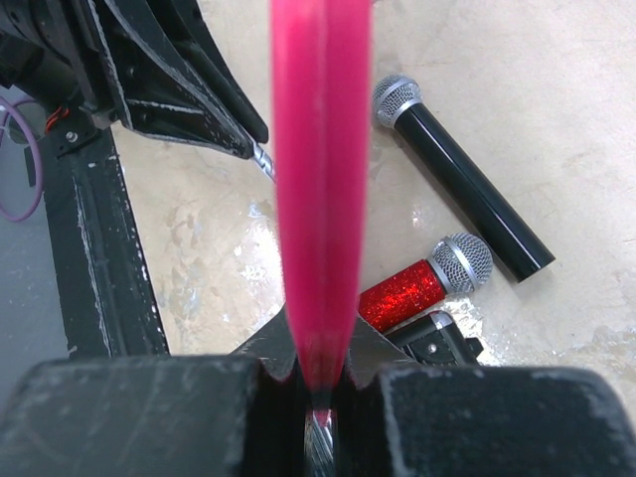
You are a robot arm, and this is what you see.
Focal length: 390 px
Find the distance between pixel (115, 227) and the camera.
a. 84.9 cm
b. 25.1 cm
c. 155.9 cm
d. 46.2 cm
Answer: d. 46.2 cm
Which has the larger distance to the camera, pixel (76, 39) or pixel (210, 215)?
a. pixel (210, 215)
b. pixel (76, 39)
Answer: a. pixel (210, 215)
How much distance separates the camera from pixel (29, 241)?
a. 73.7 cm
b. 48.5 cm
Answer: b. 48.5 cm
